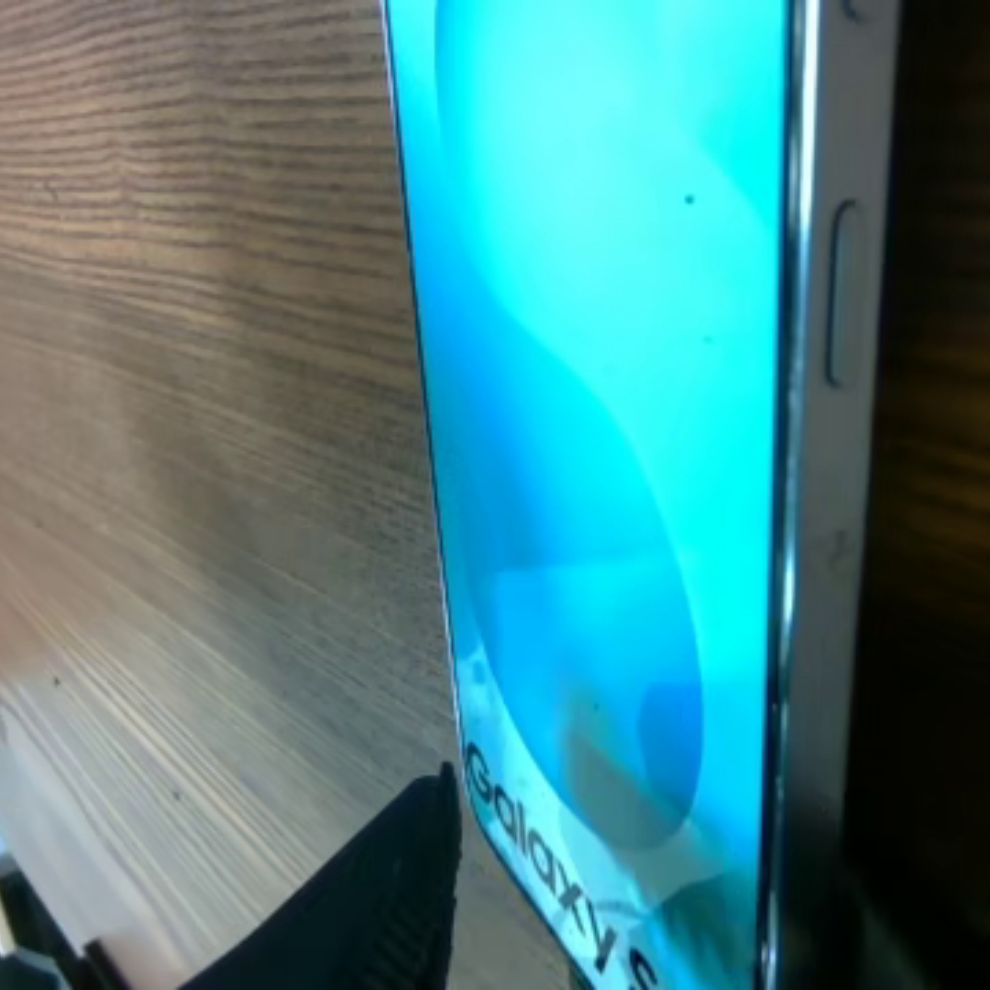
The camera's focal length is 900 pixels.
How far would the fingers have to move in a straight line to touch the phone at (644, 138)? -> 6.7 centimetres
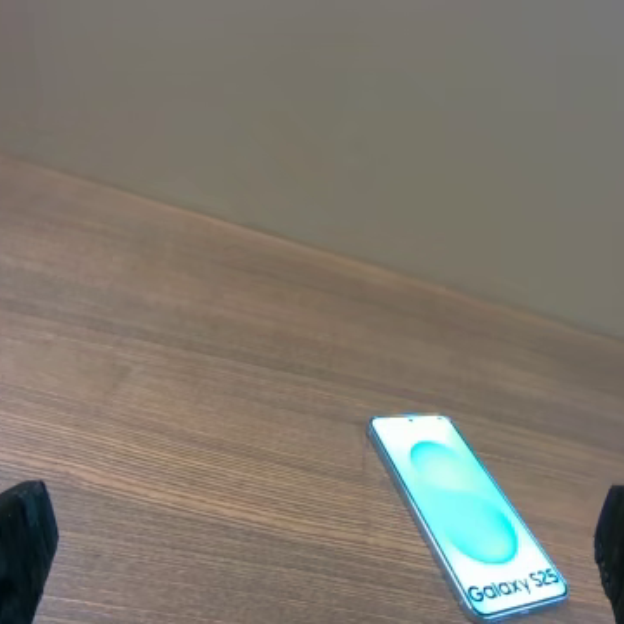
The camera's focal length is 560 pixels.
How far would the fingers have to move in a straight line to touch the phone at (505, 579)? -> 26.1 centimetres
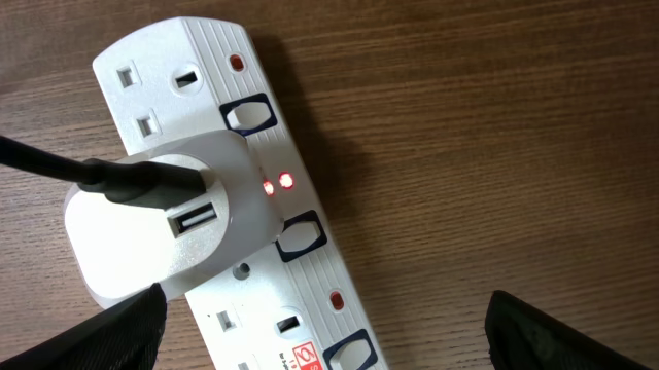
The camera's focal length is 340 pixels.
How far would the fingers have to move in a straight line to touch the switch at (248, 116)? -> 8.3 centimetres
